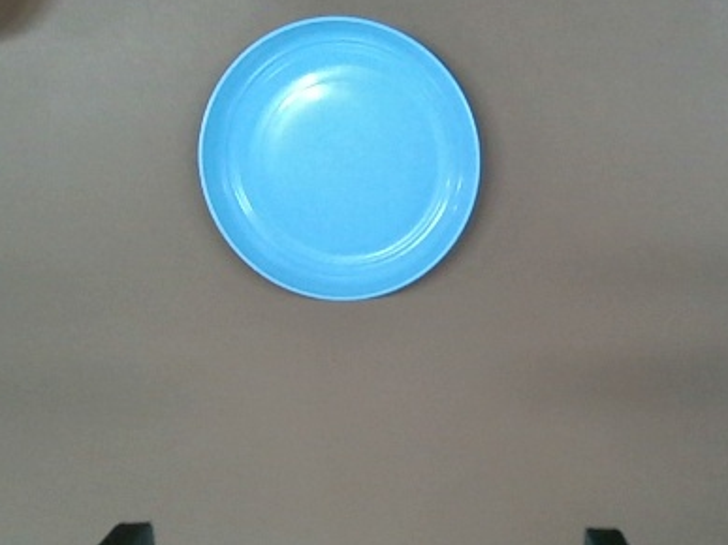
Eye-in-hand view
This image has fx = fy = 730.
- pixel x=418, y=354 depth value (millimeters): 563
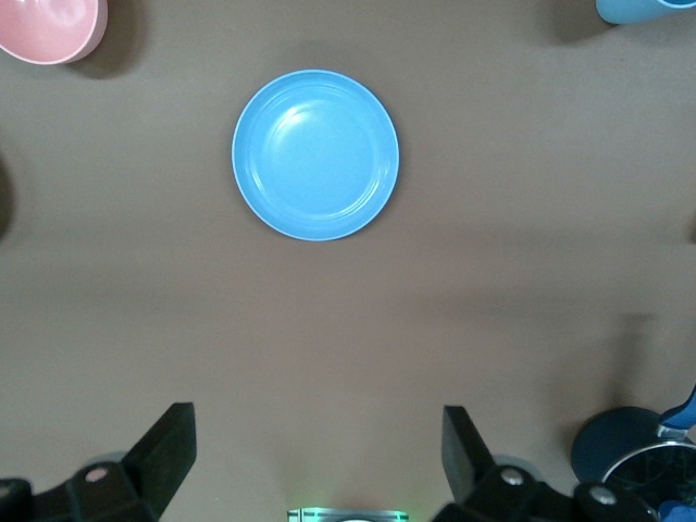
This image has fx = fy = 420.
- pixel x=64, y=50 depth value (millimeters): 478
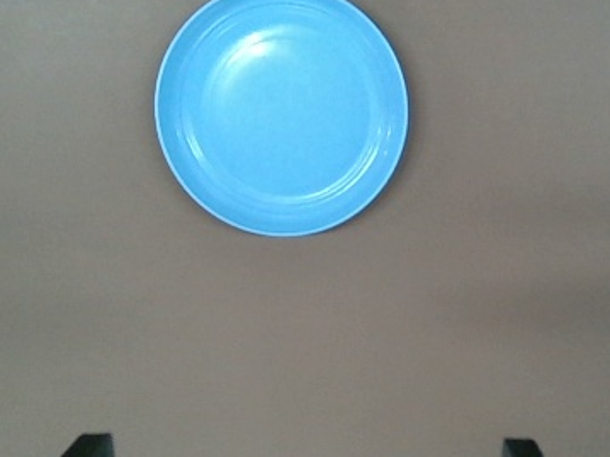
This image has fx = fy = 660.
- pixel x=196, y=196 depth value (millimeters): 540
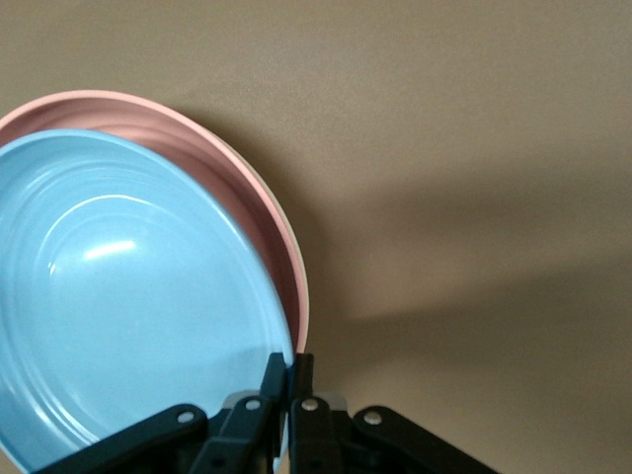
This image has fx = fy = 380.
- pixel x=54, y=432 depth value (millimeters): 166
